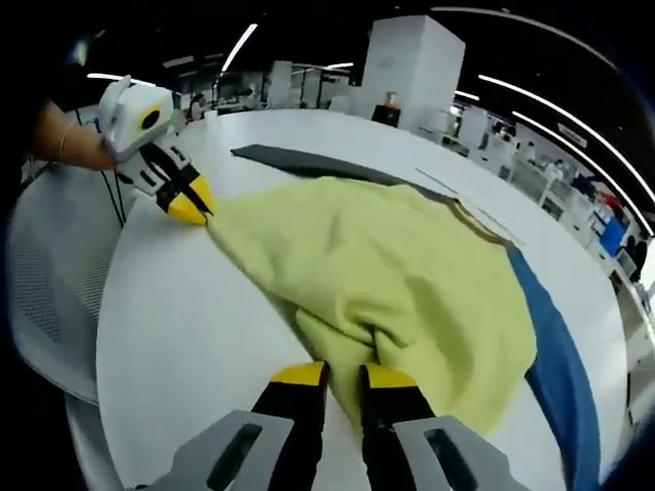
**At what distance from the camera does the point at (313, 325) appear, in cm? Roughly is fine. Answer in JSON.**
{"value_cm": 13}

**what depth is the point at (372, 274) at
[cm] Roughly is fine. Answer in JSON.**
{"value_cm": 15}

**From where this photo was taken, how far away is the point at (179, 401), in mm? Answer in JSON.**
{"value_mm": 84}

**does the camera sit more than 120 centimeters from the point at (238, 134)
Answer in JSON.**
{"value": false}

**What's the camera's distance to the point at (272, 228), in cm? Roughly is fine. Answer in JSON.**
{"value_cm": 20}

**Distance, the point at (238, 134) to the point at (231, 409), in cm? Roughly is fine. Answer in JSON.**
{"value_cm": 75}

